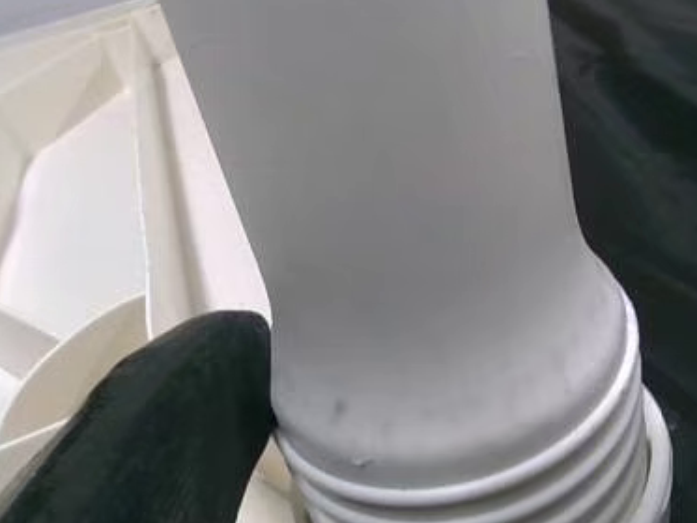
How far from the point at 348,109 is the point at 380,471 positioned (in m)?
0.037

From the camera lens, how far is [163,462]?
0.069 metres

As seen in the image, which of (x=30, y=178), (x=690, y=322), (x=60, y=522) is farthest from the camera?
(x=30, y=178)

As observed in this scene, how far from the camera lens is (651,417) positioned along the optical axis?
10.1 centimetres

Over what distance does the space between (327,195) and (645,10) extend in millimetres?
318

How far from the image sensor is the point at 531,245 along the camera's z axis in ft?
0.226

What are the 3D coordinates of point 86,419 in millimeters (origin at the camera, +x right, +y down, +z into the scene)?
(-23, 14, 71)

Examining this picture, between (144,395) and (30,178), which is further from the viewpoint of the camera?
(30,178)

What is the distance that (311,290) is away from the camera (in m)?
0.077

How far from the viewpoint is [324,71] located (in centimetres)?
6.5

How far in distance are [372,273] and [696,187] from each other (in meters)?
0.164

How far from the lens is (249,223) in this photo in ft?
0.267

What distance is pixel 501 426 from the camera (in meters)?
0.073

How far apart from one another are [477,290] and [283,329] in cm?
2.5

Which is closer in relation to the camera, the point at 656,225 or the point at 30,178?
the point at 656,225

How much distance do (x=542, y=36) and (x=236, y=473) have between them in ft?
0.179

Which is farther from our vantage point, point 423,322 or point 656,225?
point 656,225

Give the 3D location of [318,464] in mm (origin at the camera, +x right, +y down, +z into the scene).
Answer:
(-3, 22, 84)

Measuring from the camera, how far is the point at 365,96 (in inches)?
2.56

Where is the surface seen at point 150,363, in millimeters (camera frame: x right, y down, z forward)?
(-20, 10, 78)

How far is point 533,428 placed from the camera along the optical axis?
7.3 centimetres

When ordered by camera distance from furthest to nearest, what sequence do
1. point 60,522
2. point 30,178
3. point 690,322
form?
point 30,178
point 690,322
point 60,522

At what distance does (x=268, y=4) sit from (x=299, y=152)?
13 mm
